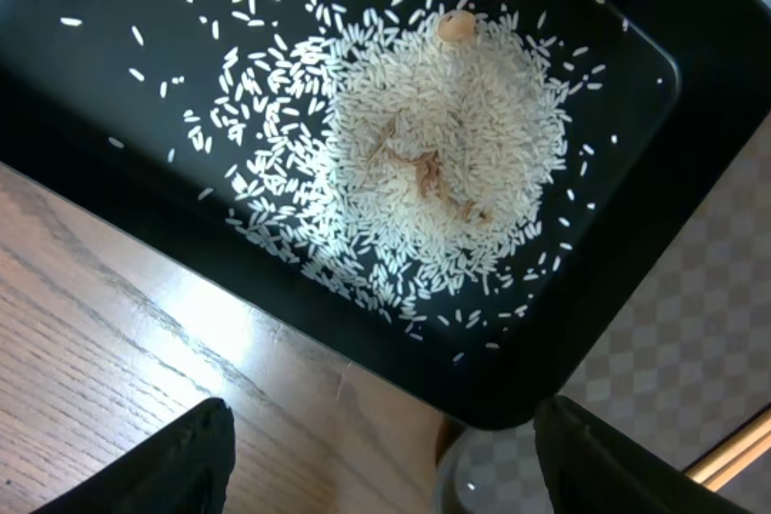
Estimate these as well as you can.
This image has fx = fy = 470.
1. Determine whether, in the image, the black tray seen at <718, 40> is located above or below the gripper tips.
Above
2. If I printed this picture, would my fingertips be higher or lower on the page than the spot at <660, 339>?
Lower
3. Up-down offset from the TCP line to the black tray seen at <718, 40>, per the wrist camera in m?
Up: 0.070m
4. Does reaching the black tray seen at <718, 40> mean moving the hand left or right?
Right
